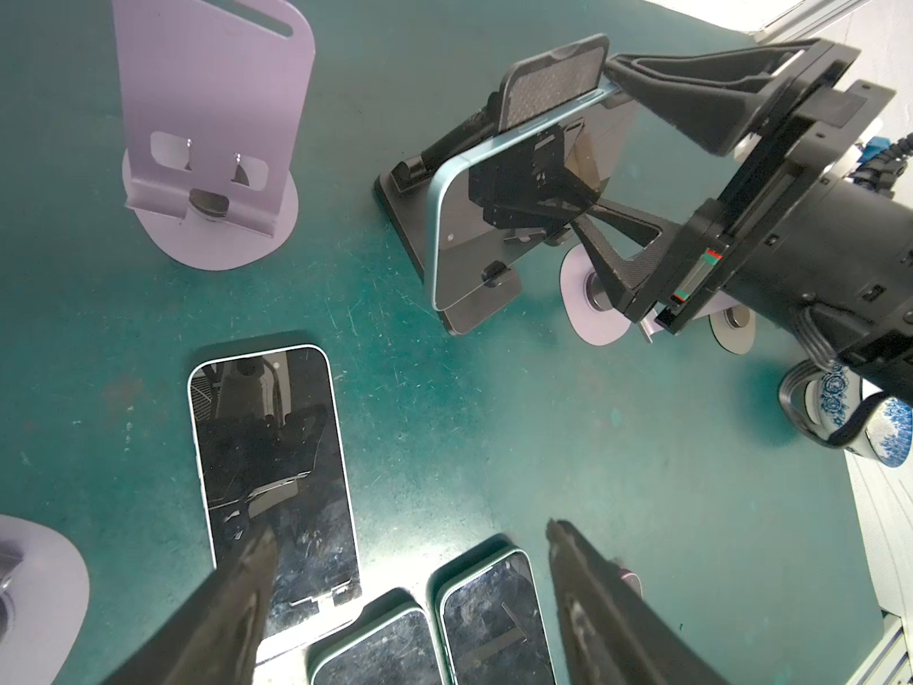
<question>can u tell if the light-blue phone at (452,237) is left or right of gripper
a: right
b: left</question>
<answer>a</answer>
<question>From the fingertips, how would one move along the gripper's axes to arrive at the black phone stand at (403,198)?
a: left: 1 millimetre; down: 46 millimetres; forward: 203 millimetres
b: left: 1 millimetre; up: 46 millimetres; forward: 203 millimetres</question>
<answer>b</answer>
<question>From this vantage point, how far off is the light-blue phone at (452,237)?
a: 161 millimetres
b: 446 millimetres
c: 226 millimetres
d: 318 millimetres</question>
<answer>a</answer>
